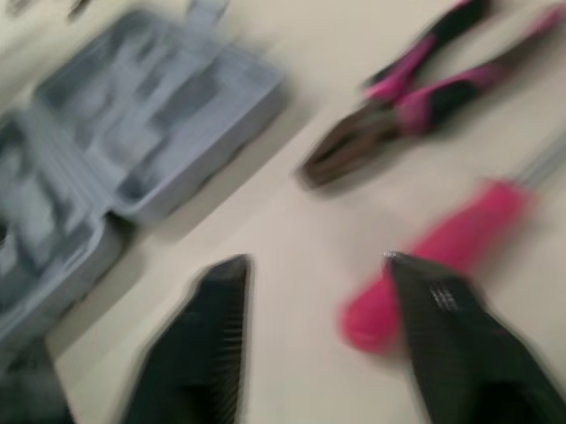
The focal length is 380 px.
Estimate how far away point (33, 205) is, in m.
0.24
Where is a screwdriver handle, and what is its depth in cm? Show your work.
Pixel: (430, 106)
Opposite edges: (400, 125), (561, 25)
Span in the image = √((561 − 400)² + (125 − 25)²) = 190 px
True span ≈ 9.3 cm
Depth = focal length × true span ÷ span in the image = 380 × 9.3 ÷ 190 = 18.6 cm
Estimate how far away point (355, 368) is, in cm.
14.3
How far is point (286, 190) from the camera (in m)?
0.20
